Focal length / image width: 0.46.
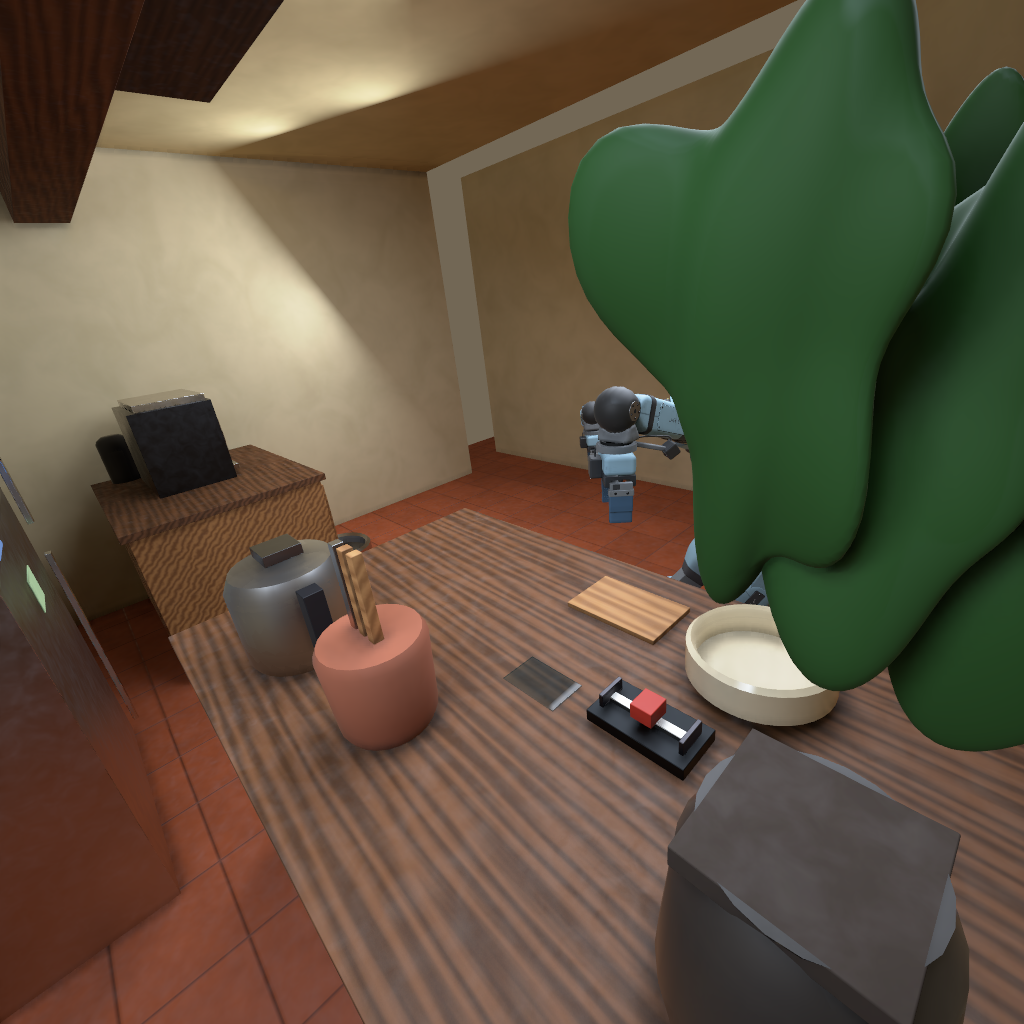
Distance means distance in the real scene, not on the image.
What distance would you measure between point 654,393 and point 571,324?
109.2 cm

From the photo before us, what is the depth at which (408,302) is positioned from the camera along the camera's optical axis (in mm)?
4665

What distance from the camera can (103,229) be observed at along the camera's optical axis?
124.04 inches

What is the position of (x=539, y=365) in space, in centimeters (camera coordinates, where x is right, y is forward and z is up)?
(29.0, 527.6, 154.8)

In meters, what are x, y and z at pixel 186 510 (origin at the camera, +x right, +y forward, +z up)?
(-1.703, 2.614, 0.008)

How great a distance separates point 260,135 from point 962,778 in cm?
437.9

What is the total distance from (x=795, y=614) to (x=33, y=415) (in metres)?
4.267

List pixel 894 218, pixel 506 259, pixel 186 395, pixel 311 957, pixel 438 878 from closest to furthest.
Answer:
pixel 894 218 → pixel 438 878 → pixel 311 957 → pixel 186 395 → pixel 506 259

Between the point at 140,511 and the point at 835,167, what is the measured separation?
3264 mm

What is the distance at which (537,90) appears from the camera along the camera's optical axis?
9.879 feet

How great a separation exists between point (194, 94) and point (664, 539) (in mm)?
3391

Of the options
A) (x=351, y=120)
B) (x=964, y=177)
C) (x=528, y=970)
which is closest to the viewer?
(x=964, y=177)

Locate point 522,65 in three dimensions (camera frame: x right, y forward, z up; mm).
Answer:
(56, 2661, 2379)

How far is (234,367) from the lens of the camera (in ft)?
12.497

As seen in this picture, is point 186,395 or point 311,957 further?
point 186,395

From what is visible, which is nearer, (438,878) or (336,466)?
(438,878)

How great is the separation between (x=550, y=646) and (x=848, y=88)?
3.880 feet

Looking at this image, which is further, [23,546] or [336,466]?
[336,466]

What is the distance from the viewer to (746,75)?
10.325 feet

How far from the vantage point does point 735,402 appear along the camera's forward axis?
1.046ft

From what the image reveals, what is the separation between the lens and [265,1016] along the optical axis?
1.395m

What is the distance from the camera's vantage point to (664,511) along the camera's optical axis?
413.2 cm

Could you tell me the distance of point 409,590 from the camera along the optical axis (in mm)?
1612
